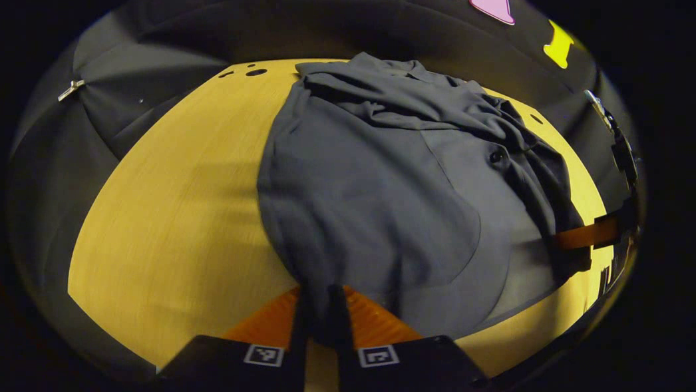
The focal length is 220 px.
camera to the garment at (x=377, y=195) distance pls Approximately 193 mm
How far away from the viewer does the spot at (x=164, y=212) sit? Approximately 154 mm
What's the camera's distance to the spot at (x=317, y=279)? Approximately 135 mm
